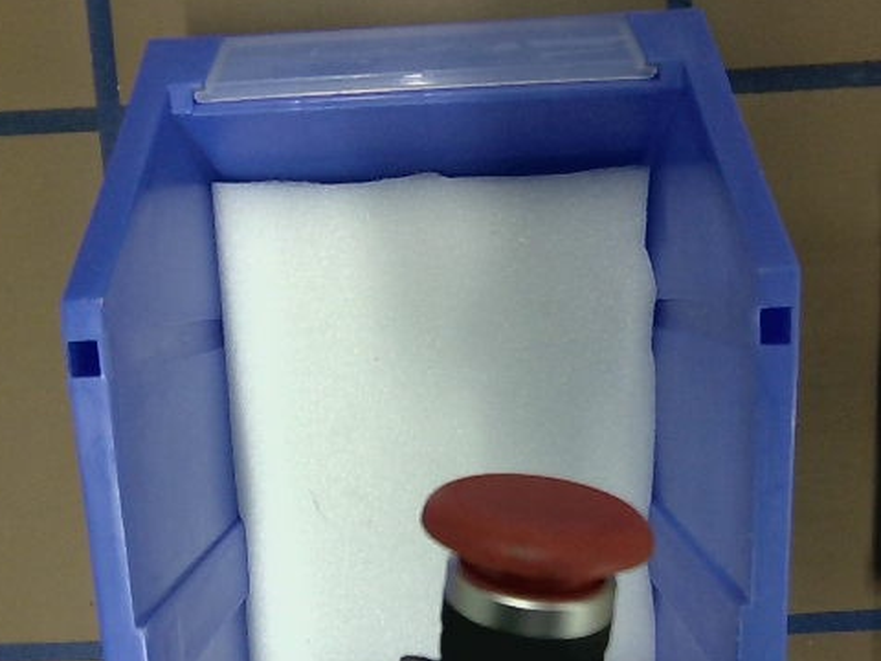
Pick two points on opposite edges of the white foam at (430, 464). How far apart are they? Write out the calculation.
Real size ≈ 16.9 cm
Opposite edges: (240, 477), (652, 450)
Size in the image = √((652 − 240)² + (477 − 450)²) = 413 px
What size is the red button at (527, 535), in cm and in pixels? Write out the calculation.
Real size ≈ 3.5 cm
Opposite edges: (427, 527), (652, 545)
Size in the image = √((652 − 427)² + (545 − 527)²) = 226 px
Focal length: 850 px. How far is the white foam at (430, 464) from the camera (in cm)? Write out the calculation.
Distance from the camera = focal length × real size ÷ size in the image = 850 × 16.9 ÷ 413 = 34.8 cm
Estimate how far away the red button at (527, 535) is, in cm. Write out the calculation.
Distance from the camera = focal length × real size ÷ size in the image = 850 × 3.5 ÷ 226 = 13.2 cm
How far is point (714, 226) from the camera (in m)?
0.262
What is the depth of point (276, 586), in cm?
35.8
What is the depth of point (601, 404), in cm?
34.4
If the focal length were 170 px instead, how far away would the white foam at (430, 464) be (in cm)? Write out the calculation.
Distance from the camera = focal length × real size ÷ size in the image = 170 × 16.9 ÷ 413 = 7.0 cm
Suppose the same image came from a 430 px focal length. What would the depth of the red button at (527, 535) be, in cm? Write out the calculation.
Distance from the camera = focal length × real size ÷ size in the image = 430 × 3.5 ÷ 226 = 6.7 cm
